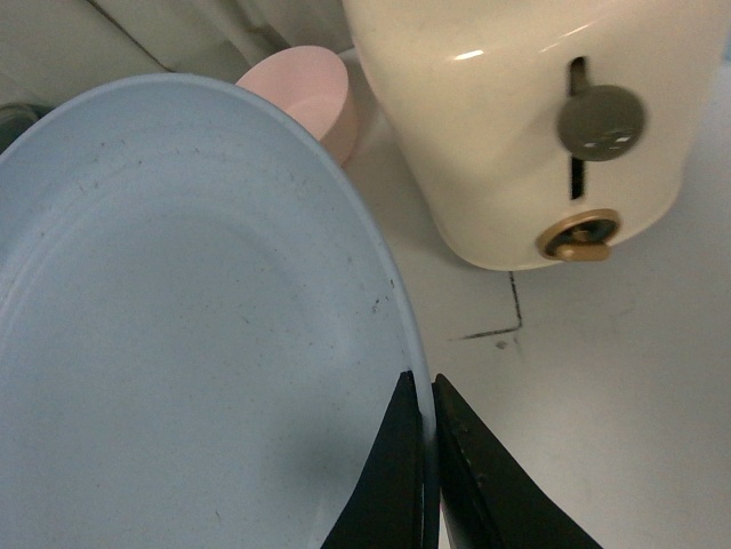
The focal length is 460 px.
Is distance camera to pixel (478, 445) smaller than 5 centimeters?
no
